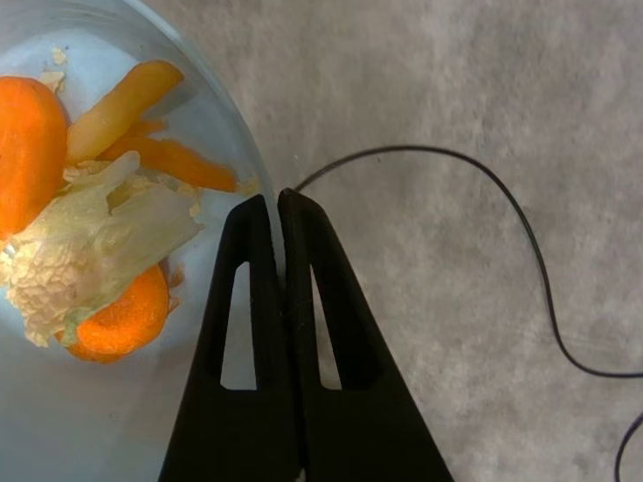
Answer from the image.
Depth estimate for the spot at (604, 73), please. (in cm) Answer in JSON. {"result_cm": 71.4}
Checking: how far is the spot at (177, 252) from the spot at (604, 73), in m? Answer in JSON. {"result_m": 0.708}
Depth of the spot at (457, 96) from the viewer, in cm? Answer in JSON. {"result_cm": 68.0}
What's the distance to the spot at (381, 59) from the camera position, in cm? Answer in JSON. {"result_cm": 64.0}
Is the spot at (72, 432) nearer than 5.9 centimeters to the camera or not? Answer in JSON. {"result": false}
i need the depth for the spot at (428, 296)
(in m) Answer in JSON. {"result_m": 0.787}
